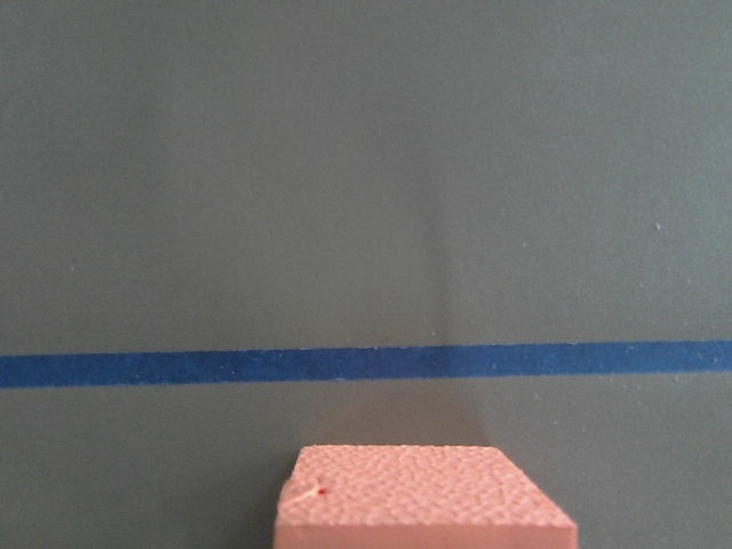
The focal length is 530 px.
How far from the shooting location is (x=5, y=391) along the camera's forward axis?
158 millimetres

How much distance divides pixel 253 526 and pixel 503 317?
9.7cm

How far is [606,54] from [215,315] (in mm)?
147

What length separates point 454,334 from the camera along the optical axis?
0.531ft

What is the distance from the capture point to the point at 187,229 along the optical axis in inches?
6.38

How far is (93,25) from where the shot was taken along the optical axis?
16.6cm

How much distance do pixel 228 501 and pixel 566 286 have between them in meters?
0.121

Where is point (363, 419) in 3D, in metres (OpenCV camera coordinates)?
(-0.001, 0.043, 0.160)

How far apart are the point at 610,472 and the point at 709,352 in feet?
0.159

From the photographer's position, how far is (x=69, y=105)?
16.4 cm

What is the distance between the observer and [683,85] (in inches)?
6.63

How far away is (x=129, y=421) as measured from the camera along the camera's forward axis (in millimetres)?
158

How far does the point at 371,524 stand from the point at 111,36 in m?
0.160

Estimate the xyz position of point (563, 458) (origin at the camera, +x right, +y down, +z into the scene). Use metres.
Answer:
(0.060, 0.055, 0.161)

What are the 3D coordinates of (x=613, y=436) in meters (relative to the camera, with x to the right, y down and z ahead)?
(0.075, 0.049, 0.162)

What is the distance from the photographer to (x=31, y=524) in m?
0.155

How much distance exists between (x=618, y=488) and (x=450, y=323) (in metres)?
0.072

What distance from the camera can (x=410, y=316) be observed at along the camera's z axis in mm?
162
